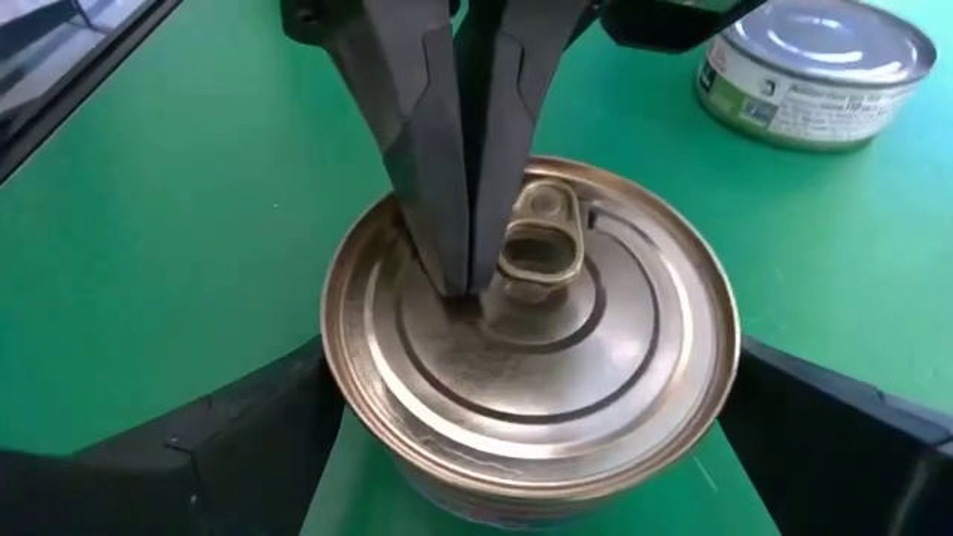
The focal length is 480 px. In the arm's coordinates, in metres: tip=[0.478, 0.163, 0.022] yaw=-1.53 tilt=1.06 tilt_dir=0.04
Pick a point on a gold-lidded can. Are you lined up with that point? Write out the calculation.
Gold-lidded can: pixel (530, 343)
Spot straight below the gripper: (527, 351)
Offset right in the picture ≈ -0.001 m
Offset up in the picture ≈ -0.007 m
Picture right, in the arm's axes = (cos(yaw), sin(yaw)) = (cos(-1.53), sin(-1.53)) = (0.041, -0.999)
Picture up, in the arm's axes = (-sin(yaw), cos(yaw)) = (0.999, 0.041)
Move = offset right · picture right + offset up · picture up = -0.001 · (0.041, -0.999) + (-0.007) · (0.999, 0.041) = (-0.007, 0.001) m
Goal = tip + move = (0.478, 0.163) + (-0.007, 0.001) = (0.471, 0.164) m
Length of the move = √((-0.007)² + 0.001²) = 0.007 m
Lined up (within 0.02 m)? 0.007 < 0.02, so yes
